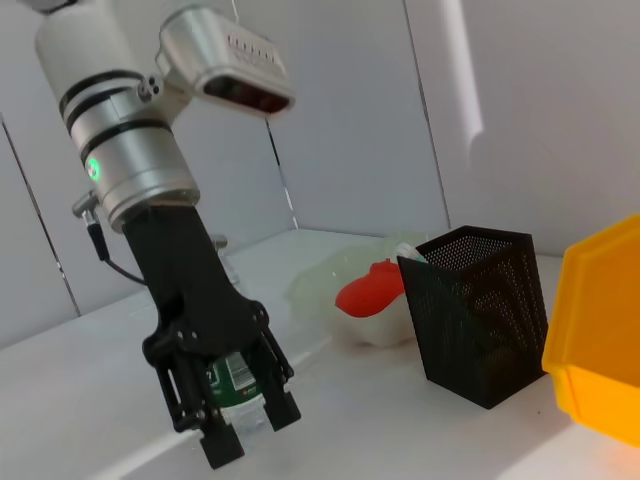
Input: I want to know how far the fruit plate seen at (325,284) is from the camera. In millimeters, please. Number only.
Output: 665
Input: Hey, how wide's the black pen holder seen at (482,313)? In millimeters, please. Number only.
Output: 97
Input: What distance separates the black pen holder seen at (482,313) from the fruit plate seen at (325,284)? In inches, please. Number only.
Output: 10.5
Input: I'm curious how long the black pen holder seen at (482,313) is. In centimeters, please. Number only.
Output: 13.8
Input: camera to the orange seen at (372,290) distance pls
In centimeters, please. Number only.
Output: 56.5
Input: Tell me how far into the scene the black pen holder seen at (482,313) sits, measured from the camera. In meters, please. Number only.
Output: 0.421
